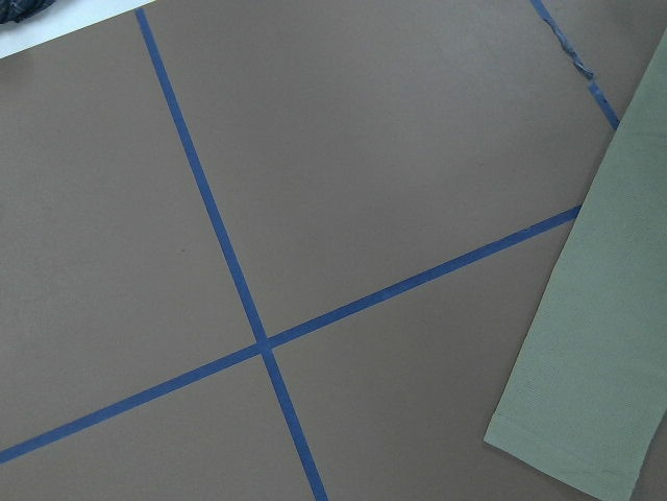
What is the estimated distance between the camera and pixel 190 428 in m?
0.419

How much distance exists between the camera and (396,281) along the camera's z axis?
17.63 inches

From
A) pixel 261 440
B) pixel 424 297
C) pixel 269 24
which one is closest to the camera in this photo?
pixel 261 440

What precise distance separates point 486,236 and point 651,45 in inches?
11.03

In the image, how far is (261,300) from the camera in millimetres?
447

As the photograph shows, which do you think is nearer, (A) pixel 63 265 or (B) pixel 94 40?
(A) pixel 63 265

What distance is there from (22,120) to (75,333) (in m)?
0.239

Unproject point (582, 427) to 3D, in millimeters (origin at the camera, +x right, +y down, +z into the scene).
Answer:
(210, 147, 409)

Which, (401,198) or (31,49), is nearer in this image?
(401,198)

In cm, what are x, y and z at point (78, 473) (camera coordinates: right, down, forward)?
(-21.8, 18.8, 41.2)

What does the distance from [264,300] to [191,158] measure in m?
0.165

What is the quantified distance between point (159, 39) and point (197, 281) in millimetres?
277

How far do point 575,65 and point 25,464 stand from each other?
0.644m

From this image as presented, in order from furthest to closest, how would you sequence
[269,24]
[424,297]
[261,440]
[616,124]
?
[269,24] → [616,124] → [424,297] → [261,440]

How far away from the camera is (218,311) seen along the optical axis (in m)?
0.445

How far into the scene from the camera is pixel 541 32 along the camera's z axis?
1.680 ft

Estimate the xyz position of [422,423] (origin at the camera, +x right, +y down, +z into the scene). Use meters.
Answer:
(0.076, 0.145, 0.415)

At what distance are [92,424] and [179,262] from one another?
160mm

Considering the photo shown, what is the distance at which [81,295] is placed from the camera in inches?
17.84

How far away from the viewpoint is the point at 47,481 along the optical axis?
1.348 feet

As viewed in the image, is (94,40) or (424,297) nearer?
(424,297)

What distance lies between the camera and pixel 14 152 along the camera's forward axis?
1.628 feet

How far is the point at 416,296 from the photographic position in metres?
0.444
